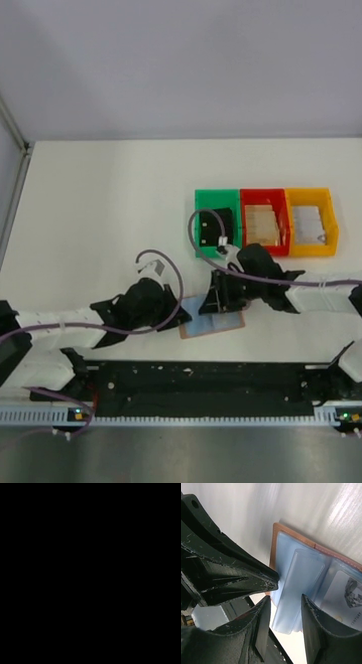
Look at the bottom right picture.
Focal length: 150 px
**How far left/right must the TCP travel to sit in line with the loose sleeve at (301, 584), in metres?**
Right 0.015 metres

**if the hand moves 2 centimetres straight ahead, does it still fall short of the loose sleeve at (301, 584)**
No

